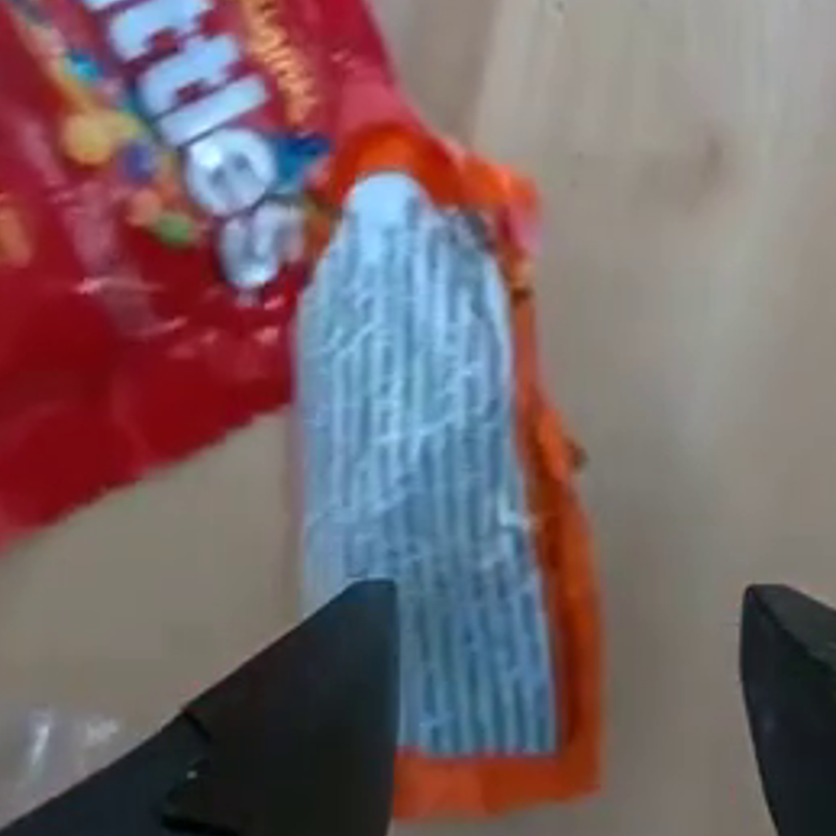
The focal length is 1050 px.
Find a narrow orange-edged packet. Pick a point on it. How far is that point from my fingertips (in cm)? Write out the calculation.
Where the fingertips would meet: pixel (577, 628), depth ~ 11.0 cm
Narrow orange-edged packet: pixel (440, 501), depth ~ 11.4 cm
Ahead = object depth - fingertip depth = 11.4 - 11.0 = 0.4 cm
Right of the fingertips ~ -1.4 cm
Down from the fingertips ~ -1.3 cm
Straight-line distance = sqrt(ahead**2 + right**2 + down**2) = sqrt(0.4**2 + (-1.4)**2 + (-1.3)**2) = 2.0 cm
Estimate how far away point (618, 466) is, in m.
0.140
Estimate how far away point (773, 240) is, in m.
0.148
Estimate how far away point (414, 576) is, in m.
0.115
